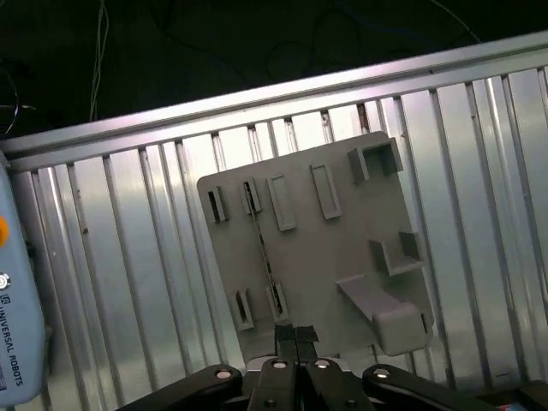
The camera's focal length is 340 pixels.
**How much is the distance from the ram stick at (264,259) to the tray at (342,248)? Give it in cm.**
8.3 centimeters

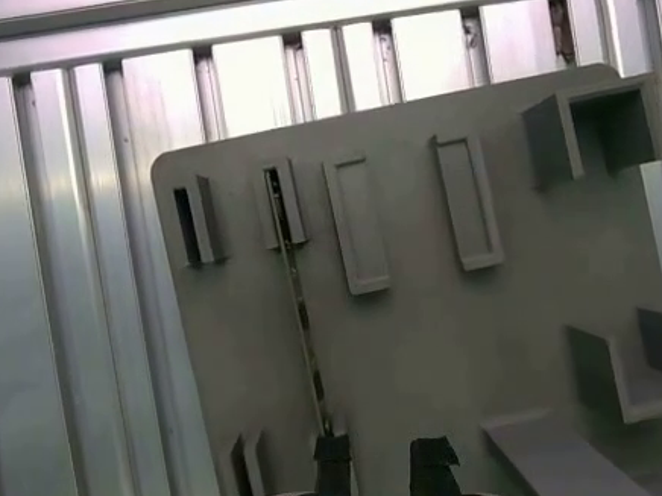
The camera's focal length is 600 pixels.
**How much is the distance from the surface at (424,399) to the gray tray at (498,363)? Give it in cm.**
3.6 centimeters

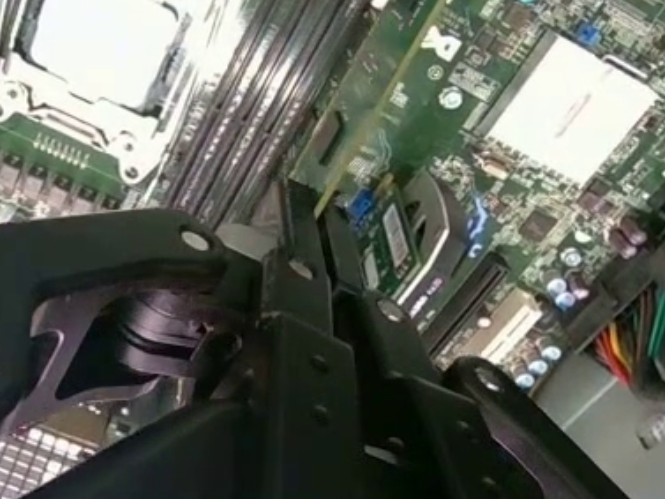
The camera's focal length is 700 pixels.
**How much is the distance from the surface at (558,320) to the surface at (224,358)? Give it in cm.**
22.7 centimeters

